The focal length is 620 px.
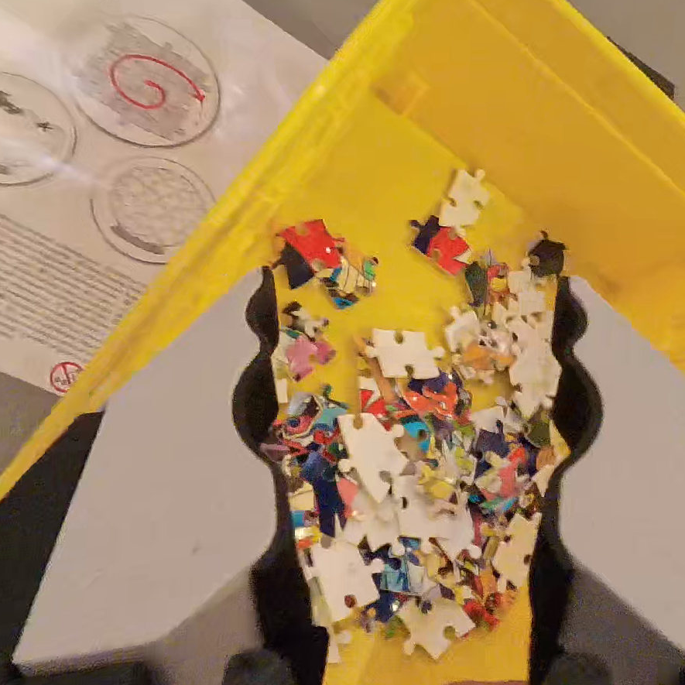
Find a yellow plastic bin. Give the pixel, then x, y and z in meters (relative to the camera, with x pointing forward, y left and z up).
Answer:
(510,109), at (0.301, -0.087, 0.117)

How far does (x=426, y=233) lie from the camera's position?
0.318m

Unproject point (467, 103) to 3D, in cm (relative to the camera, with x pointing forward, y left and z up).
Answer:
(30.9, -6.7, 12.2)

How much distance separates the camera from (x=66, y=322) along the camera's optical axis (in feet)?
0.854

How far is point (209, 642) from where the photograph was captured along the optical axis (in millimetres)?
68

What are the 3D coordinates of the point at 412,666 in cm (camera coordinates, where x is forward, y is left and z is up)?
(26.5, -3.3, -13.7)

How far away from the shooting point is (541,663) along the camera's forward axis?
240mm

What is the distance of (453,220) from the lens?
32.7 centimetres

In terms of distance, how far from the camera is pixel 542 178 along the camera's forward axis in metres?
0.324

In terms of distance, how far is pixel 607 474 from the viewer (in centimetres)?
7.8

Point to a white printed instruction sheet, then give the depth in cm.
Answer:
[11, 117], 27.1 cm

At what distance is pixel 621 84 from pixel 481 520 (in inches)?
8.19

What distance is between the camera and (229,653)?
0.232 ft
